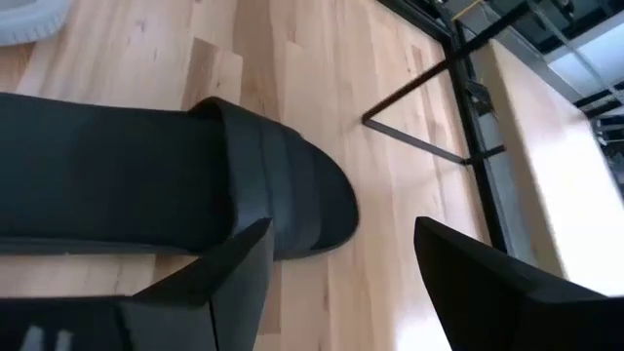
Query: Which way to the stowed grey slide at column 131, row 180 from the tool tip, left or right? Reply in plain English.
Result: It's left for the stowed grey slide at column 131, row 180.
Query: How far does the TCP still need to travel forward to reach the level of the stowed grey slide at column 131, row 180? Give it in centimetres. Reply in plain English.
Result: The stowed grey slide at column 131, row 180: 6.3 centimeters.
